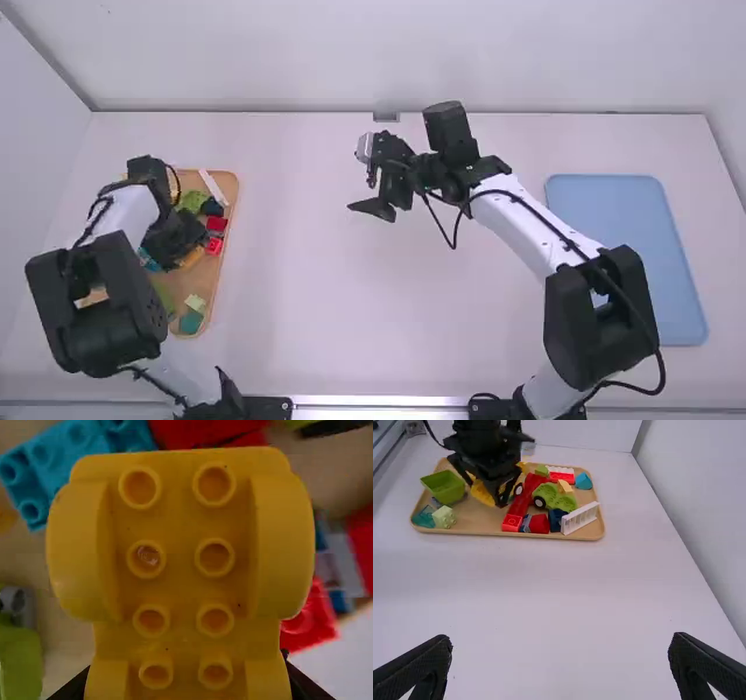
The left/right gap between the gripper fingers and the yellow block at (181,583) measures 0.2 centimetres left.
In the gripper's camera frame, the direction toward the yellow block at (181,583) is up.
